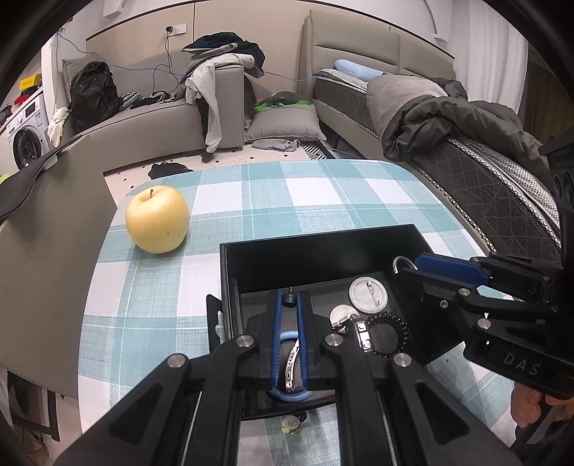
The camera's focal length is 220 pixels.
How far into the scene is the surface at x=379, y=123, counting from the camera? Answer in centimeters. 68.3 cm
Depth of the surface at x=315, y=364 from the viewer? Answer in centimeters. 6.9 cm
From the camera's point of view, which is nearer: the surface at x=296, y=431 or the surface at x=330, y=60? the surface at x=296, y=431
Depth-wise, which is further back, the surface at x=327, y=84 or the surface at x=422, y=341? the surface at x=327, y=84
